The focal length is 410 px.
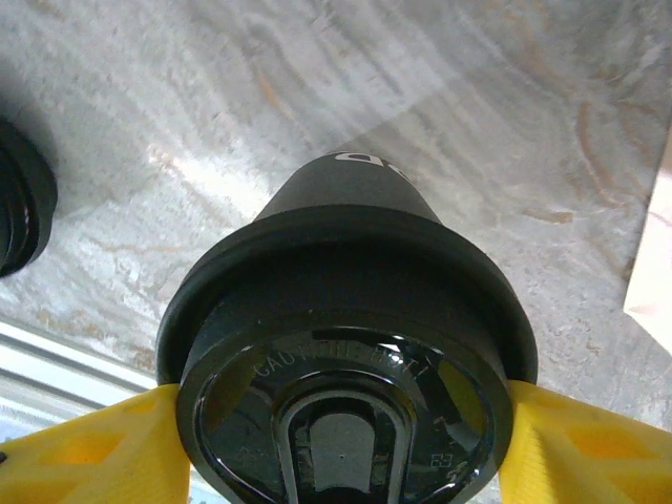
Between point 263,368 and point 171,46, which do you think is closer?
point 263,368

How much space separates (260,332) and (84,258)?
0.600 feet

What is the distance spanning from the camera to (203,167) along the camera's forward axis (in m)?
0.185

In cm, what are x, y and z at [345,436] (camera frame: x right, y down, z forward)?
(0.2, 3.7, 8.1)

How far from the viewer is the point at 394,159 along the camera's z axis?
0.591 ft

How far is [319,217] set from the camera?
0.077 metres

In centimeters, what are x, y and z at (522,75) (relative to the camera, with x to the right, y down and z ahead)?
(7.4, -7.1, 16.2)

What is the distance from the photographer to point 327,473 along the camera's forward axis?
8.8 centimetres

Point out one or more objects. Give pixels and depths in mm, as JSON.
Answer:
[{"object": "takeout coffee", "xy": [347, 314], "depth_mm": 68}]

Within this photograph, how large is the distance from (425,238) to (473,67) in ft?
0.380

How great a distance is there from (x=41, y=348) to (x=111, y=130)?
14.9 cm

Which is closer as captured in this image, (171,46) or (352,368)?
(352,368)

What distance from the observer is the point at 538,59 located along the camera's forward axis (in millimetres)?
159

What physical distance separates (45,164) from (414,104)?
0.163 metres

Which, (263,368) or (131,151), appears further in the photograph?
(131,151)

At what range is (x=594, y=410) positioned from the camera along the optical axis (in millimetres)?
76

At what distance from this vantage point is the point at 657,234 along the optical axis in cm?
17.8

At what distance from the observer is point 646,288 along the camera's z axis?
0.188 m
